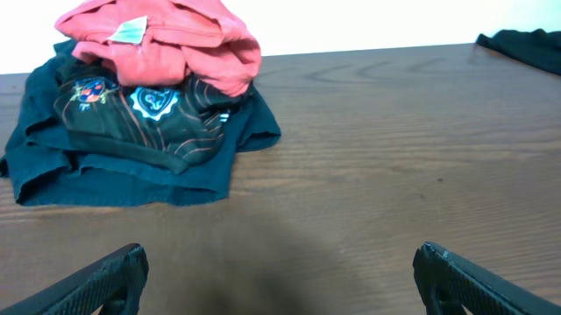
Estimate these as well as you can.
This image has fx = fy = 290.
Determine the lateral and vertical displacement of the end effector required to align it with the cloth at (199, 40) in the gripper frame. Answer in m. Left by 0.085 m; up by 0.052 m
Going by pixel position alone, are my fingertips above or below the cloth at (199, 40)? Below
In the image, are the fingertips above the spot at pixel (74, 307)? Yes
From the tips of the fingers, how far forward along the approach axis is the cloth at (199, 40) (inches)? 9.5 in
